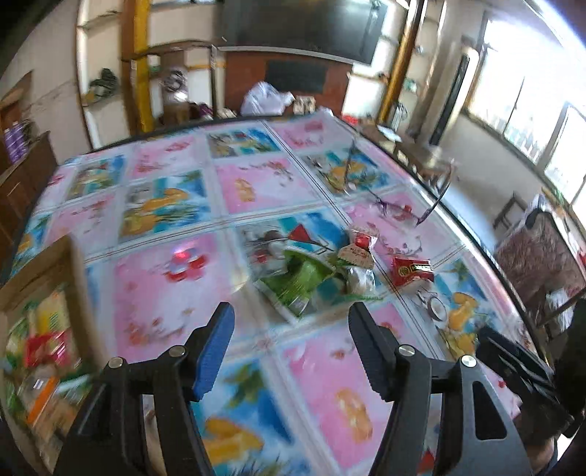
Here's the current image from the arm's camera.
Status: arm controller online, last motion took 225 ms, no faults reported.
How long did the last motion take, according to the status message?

225 ms

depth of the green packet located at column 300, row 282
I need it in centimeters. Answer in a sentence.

It's roughly 18.9 cm from the lens.

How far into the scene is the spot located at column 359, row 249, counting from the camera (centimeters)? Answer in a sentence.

It's roughly 22.5 cm from the lens.

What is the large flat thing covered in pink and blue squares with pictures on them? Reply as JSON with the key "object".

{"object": "tablecloth"}

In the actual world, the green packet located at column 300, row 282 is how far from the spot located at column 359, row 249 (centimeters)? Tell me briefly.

~7.6 cm

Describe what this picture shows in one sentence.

A robot gripper's dark fingers reach over a table with a pink and blue patterned cloth, where a few small packets and other items lie in a room with shelves and windows behind.

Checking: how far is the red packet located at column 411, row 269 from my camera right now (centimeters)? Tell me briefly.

Looks like 22.9 cm.

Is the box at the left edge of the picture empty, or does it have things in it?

It has several colourful items in it.

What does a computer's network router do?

Forwards data between networks

